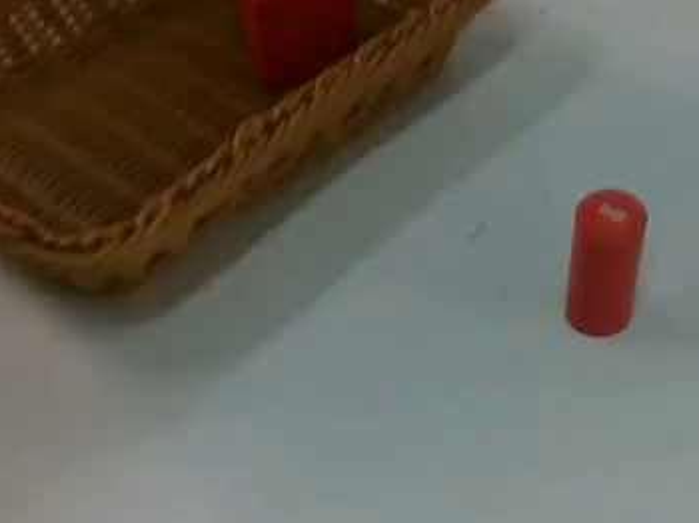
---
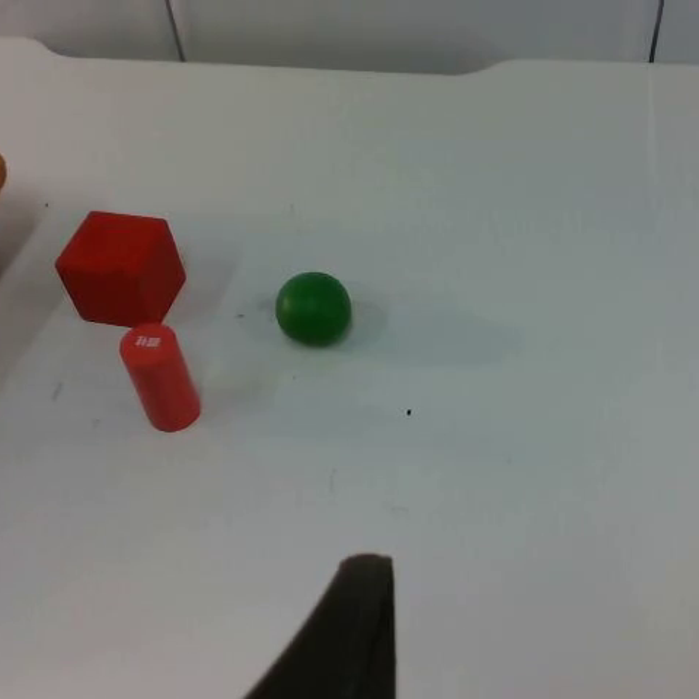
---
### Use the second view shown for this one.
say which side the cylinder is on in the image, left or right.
Left

